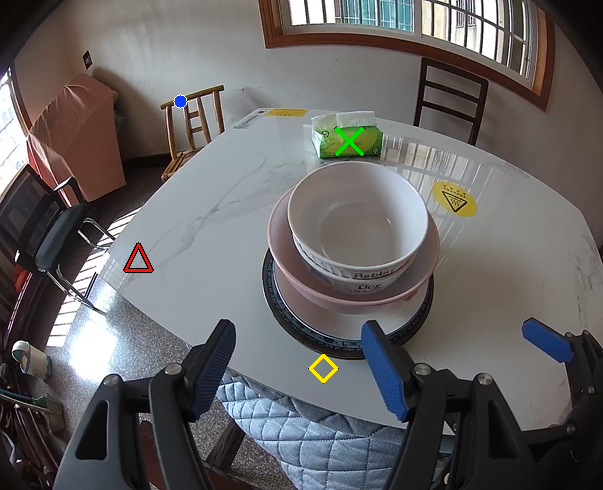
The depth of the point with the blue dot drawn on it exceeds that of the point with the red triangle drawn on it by 66.4 centimetres.
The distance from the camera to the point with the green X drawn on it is 39.8 centimetres.
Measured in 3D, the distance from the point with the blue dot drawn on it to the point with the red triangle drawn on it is 122.6 centimetres.
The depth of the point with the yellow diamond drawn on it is 22.2 centimetres.
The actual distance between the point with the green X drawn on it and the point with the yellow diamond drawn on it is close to 39.2 centimetres.
